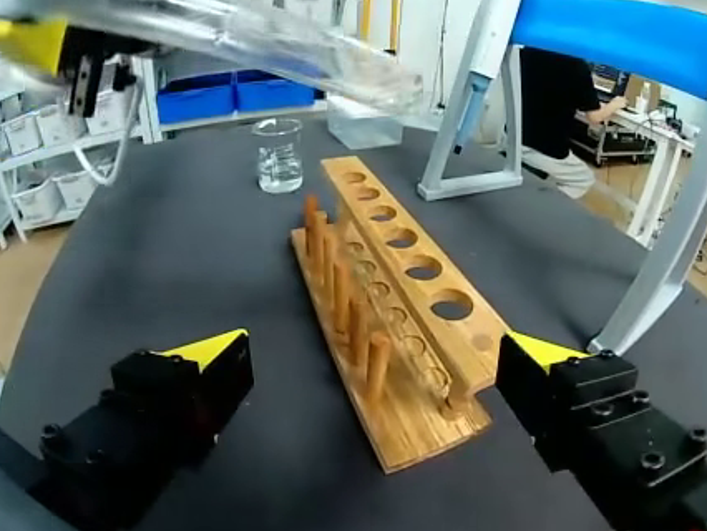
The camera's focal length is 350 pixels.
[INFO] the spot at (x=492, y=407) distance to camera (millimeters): 205
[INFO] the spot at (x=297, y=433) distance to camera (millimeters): 196
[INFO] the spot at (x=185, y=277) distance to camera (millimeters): 305
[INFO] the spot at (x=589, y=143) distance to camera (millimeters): 2537
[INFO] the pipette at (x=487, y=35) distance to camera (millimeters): 267
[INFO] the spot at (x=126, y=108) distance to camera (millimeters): 1426
